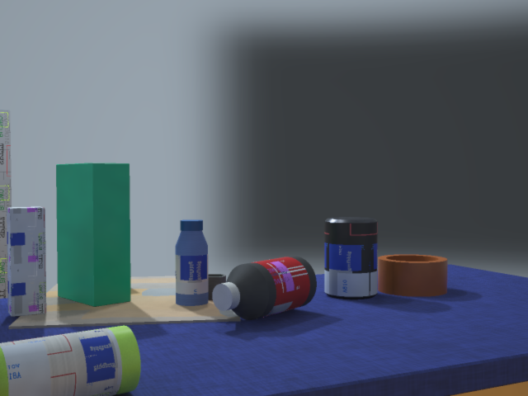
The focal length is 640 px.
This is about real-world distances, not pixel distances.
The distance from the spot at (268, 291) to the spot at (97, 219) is 25.3 cm.
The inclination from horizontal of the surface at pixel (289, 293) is 83 deg.
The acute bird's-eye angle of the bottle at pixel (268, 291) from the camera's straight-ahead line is 38 deg.
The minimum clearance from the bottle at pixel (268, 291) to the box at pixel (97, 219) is 16.3 cm.
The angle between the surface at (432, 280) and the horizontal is 90 deg.
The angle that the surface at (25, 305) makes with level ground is 90 deg.
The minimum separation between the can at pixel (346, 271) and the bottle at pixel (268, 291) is 9.0 cm.
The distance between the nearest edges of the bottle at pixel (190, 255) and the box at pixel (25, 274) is 16.1 cm.
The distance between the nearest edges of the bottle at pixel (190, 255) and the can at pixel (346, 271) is 17.0 cm.
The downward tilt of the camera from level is 2 deg.
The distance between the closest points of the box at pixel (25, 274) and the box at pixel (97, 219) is 5.4 cm.
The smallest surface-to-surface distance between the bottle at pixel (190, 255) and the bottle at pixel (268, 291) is 7.0 cm.
